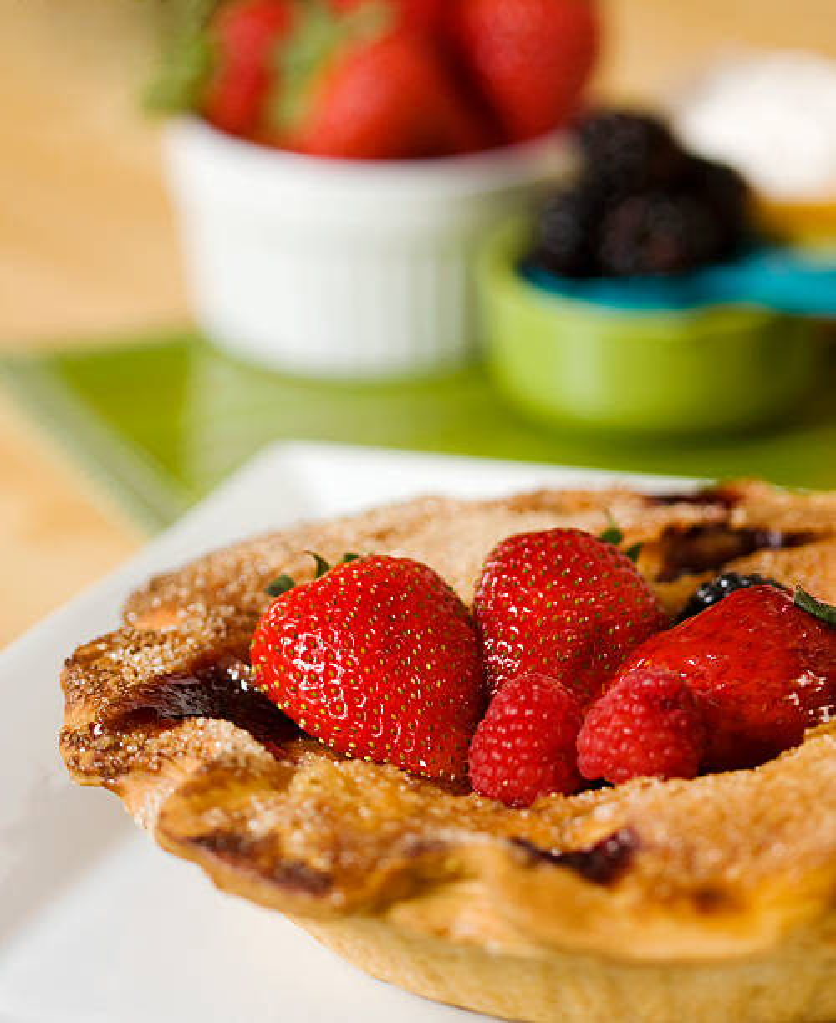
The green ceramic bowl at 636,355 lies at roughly 52.5 cm from the camera.
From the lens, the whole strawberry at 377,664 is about 35.7 cm away.
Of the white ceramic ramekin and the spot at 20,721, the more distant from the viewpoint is the white ceramic ramekin.
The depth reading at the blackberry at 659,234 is 51.9 cm.
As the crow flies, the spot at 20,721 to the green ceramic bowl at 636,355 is 18.6 cm.
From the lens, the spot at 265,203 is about 56.4 cm away.
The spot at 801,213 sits 54.4 cm from the camera.
